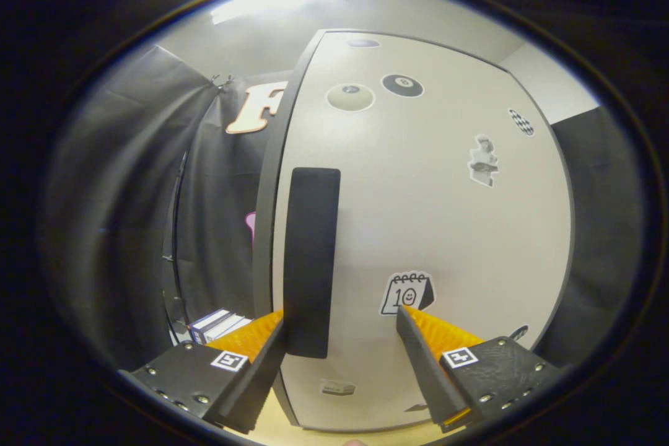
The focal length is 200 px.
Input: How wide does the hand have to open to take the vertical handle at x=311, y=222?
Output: About 2.8 centimetres.
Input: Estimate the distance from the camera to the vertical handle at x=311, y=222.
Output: About 10.8 centimetres.
